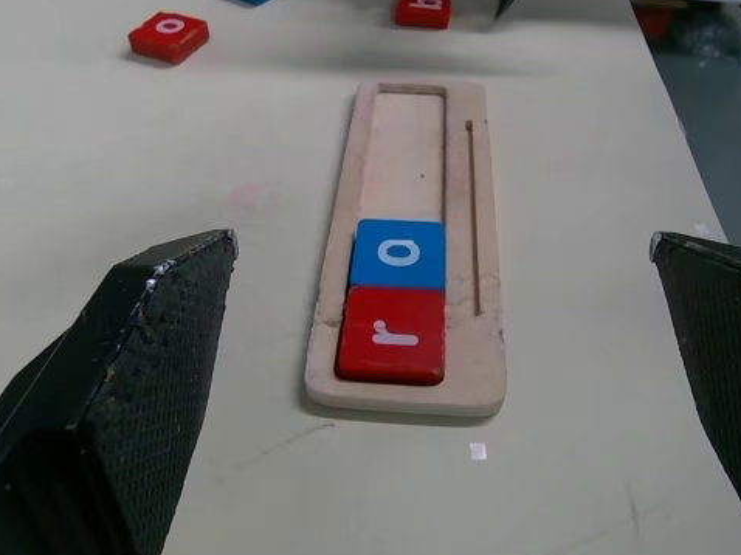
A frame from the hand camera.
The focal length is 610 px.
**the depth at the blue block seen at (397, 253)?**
9.1 in

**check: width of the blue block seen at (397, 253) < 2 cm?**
nope

